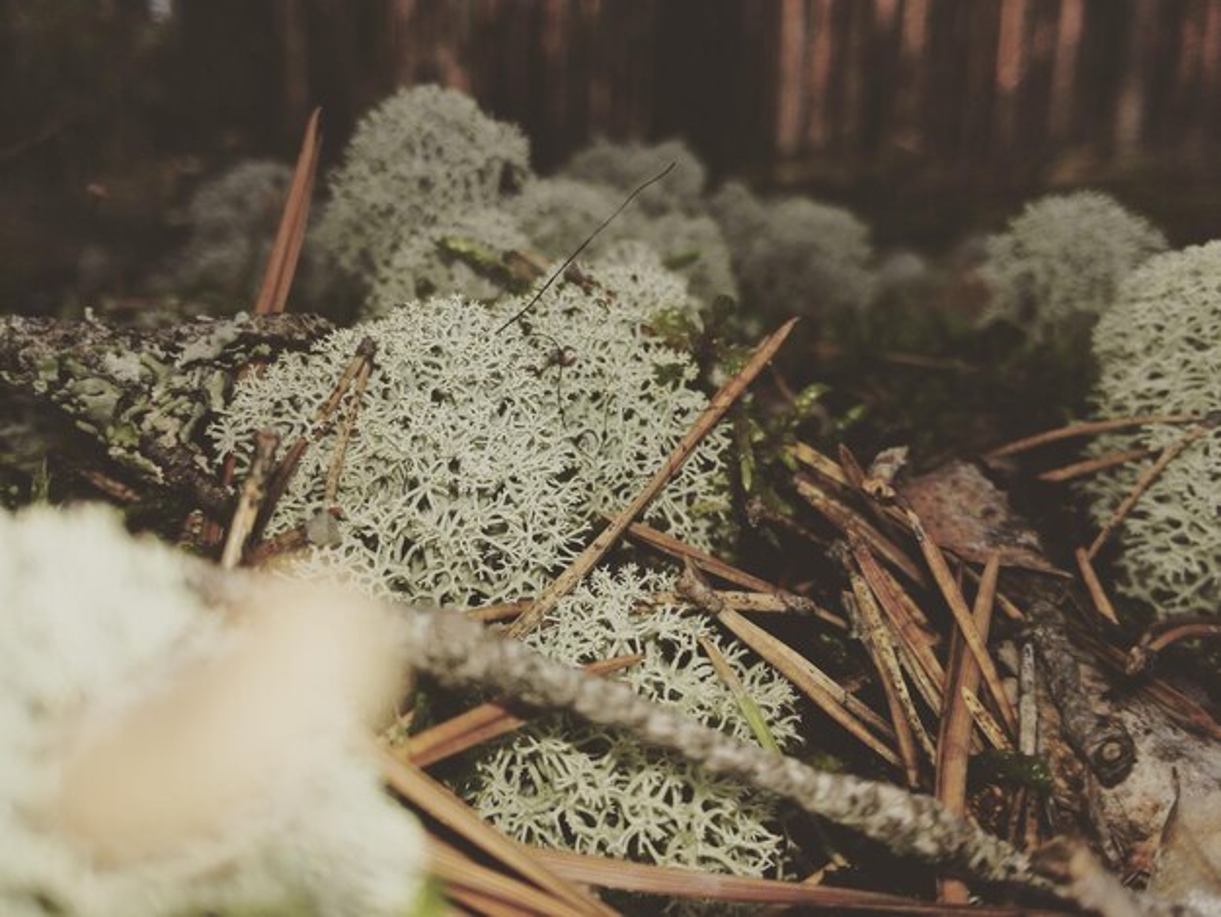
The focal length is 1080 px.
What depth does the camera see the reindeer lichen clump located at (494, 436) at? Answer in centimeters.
Roughly 15.9 cm.
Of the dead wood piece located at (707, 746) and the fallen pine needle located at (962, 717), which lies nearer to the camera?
That would be the dead wood piece.
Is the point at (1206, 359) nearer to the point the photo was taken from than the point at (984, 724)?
No
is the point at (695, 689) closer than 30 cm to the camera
Yes
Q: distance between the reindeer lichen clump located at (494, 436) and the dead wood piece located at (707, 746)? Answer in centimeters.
The distance is about 5.9 cm.
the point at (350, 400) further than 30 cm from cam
No
